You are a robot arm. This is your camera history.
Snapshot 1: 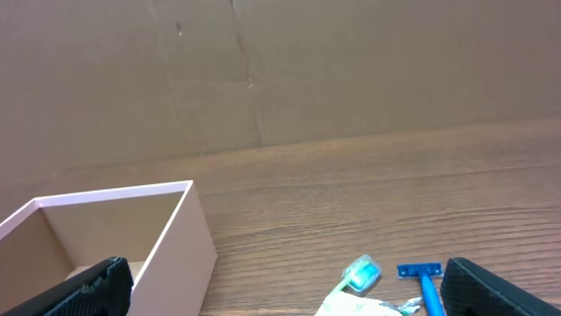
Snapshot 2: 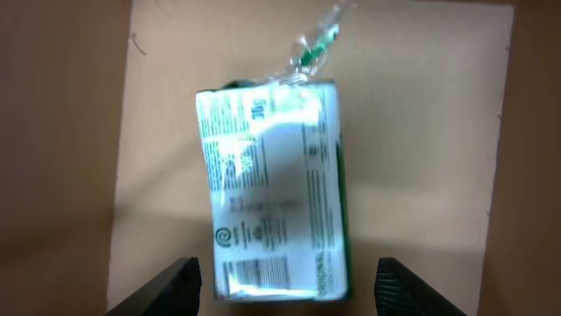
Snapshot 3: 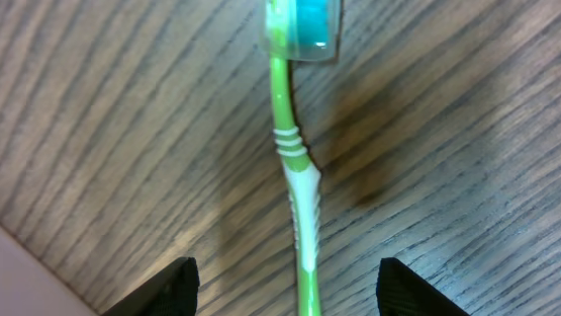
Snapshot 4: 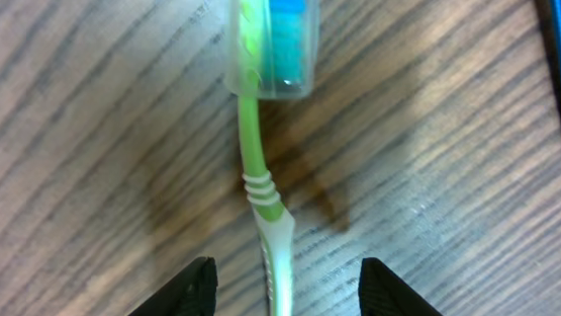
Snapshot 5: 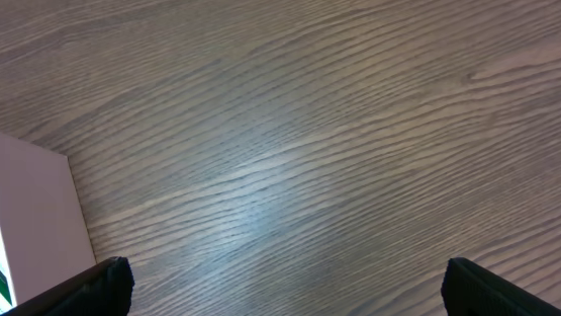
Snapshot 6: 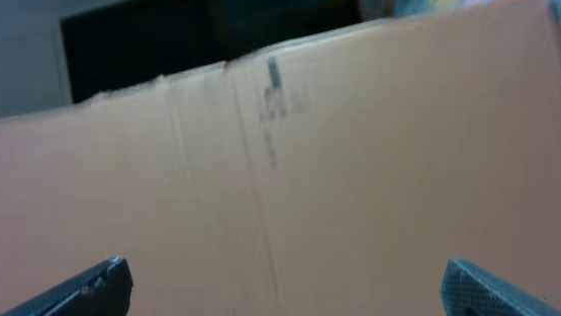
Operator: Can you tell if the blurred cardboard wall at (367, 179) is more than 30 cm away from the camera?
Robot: Yes.
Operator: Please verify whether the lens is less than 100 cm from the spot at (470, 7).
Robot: Yes.
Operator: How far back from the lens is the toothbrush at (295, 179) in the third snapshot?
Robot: Looks like 11.7 cm.
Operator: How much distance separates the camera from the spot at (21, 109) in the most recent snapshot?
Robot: Approximately 207.7 cm.
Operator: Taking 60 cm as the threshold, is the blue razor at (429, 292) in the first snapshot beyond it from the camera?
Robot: No.
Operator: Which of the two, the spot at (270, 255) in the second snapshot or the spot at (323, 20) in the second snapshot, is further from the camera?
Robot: The spot at (323, 20) in the second snapshot lies farther out.
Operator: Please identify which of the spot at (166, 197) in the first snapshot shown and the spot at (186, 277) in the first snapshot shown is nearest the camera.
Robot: The spot at (186, 277) in the first snapshot shown.
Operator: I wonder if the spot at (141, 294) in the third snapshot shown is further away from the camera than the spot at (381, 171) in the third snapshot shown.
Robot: No.
